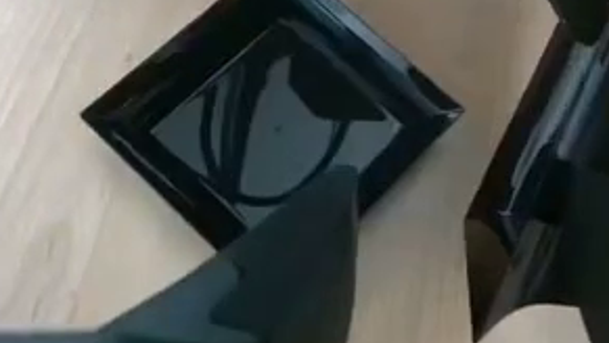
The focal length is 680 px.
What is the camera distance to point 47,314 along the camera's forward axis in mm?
162

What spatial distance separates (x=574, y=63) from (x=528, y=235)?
0.03 m

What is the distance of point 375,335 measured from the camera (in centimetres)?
16.1

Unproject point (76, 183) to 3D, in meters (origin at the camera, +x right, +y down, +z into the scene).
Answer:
(-0.053, 0.002, 0.171)

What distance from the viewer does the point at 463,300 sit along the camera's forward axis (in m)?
0.16

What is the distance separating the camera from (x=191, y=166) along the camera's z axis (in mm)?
168

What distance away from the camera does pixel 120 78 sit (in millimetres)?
178

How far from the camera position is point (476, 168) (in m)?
0.17

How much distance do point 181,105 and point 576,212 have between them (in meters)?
0.10

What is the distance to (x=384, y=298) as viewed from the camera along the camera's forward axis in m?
0.16

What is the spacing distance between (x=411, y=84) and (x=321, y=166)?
1.17 inches

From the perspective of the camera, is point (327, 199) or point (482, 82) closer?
point (327, 199)

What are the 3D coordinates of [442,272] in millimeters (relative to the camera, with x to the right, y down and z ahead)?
(34, 24, 165)

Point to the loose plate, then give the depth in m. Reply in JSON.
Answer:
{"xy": [271, 120], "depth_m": 0.171}

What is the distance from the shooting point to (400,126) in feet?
0.55

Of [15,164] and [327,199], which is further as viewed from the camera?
[15,164]

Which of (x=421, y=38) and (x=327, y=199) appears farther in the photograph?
(x=421, y=38)

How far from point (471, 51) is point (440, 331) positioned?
75 millimetres
